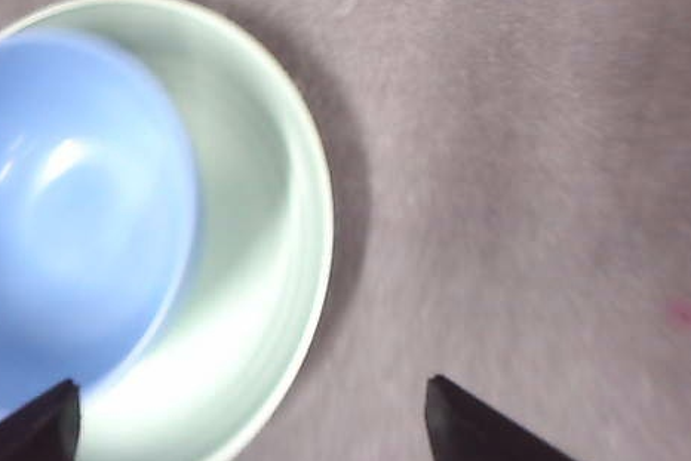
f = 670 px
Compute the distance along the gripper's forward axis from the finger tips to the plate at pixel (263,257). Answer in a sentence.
The forward distance from the fingertips along the approach axis to the plate at pixel (263,257) is 14.1 centimeters.
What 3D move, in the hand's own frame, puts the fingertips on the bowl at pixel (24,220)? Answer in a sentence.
Shift 10.3 centimeters to the left, 2.9 centimeters down and 18.2 centimeters forward.
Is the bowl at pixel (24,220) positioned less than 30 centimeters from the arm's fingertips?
Yep
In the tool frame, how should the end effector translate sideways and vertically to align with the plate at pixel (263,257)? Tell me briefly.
Move 0.4 centimeters to the right and 3.1 centimeters down.
